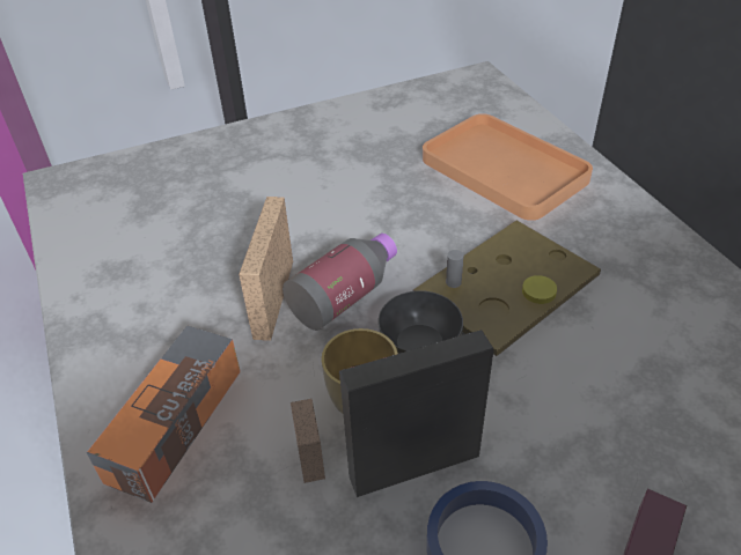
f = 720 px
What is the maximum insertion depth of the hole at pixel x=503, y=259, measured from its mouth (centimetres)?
0.6
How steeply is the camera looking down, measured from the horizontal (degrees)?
43
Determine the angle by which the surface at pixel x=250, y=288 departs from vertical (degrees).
0
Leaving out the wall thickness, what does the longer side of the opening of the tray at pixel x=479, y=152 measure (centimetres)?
18.5
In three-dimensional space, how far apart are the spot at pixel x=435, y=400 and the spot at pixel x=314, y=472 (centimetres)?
13.4
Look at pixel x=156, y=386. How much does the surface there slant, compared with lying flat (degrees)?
0
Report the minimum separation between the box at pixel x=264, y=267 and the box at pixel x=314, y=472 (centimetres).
12.5
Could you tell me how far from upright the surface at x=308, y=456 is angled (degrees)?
0
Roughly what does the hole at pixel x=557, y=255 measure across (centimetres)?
1.9
